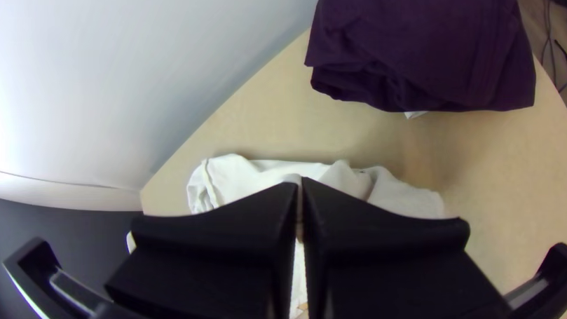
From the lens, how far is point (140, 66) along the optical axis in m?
0.496

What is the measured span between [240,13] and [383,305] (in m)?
0.566

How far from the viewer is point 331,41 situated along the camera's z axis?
0.266 m

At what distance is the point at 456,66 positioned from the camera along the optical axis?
0.648 ft

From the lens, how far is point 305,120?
0.422 meters

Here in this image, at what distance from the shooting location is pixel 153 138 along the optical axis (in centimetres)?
81.0

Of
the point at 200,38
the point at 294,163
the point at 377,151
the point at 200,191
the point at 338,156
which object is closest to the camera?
the point at 377,151

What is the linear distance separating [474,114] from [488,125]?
27 millimetres

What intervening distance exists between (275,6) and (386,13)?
0.350 metres

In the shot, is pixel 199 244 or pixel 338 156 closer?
pixel 199 244

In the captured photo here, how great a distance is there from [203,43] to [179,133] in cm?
42.8

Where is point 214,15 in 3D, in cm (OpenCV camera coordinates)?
(-15.9, -30.9, 44.7)

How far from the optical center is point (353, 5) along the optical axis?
9.21 inches

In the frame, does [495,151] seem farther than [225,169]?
No

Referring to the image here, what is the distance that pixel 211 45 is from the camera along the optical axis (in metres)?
0.527

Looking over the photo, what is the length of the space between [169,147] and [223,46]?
54.0cm

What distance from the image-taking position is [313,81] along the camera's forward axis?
322mm

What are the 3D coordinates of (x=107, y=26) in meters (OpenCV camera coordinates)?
(-0.383, -0.256, 0.348)

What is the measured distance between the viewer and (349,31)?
25.1cm

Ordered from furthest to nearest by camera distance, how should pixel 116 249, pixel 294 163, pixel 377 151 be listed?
pixel 116 249 → pixel 294 163 → pixel 377 151

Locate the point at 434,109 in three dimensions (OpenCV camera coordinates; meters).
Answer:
(0.195, -0.059, 0.264)

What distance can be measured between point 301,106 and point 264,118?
8.9 centimetres

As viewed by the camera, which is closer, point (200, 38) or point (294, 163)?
point (294, 163)
